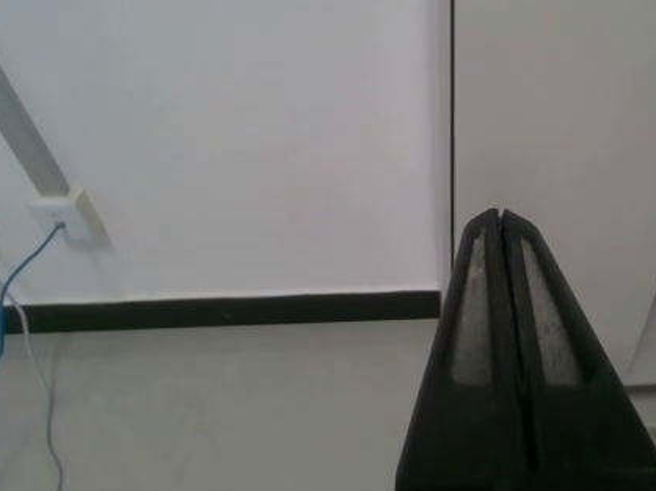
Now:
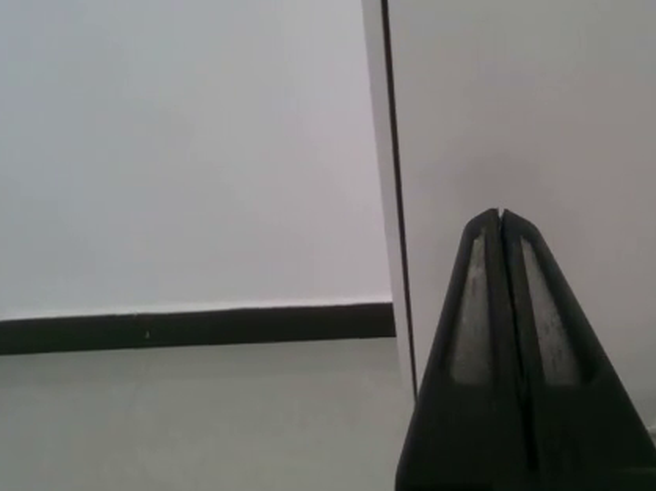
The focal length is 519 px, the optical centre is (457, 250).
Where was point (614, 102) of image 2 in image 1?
[593, 164]
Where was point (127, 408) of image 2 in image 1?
[219, 371]
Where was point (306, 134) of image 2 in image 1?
[370, 161]
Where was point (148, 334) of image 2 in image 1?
[230, 314]
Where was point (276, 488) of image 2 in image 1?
[342, 429]
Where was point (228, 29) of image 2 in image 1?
[321, 87]
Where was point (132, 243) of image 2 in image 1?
[228, 242]
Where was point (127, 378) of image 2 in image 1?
[216, 348]
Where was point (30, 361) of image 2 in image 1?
[136, 334]
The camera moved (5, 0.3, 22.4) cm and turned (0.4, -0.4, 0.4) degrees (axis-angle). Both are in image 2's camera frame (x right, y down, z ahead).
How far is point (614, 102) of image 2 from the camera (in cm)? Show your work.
Same point in image 1: (593, 164)
Lens distortion: small
With the camera's turn undone = (593, 164) rotated by (-0.4, 0.4, -0.4) degrees = (596, 167)
Disparity in y = 167 − 102 = 65 px
Pixels from centre = 167 − 250 = -83 px
Depth = (focal length × move down − pixels from centre × move ahead) ÷ disparity = (519 × 0.3 − (-83) × 22.4) ÷ 65 = (155.7 − (-1859.2)) ÷ 65 = 2014.9 ÷ 65 = 31.0 cm
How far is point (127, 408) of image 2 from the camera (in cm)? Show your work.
Same point in image 1: (219, 371)
Lens distortion: small
With the camera's turn undone = (219, 371) rotated by (-0.4, 0.4, -0.4) degrees = (224, 376)
Disparity in x = 224 − 127 = 97 px
Pixels from centre = 224 − 457 = -233 px
Depth = (focal length × move right − pixels from centre × move ahead) ÷ disparity = (519 × 5 − (-233) × 22.4) ÷ 97 = (2595 − (-5219.2)) ÷ 97 = 7814.2 ÷ 97 = 80.6 cm
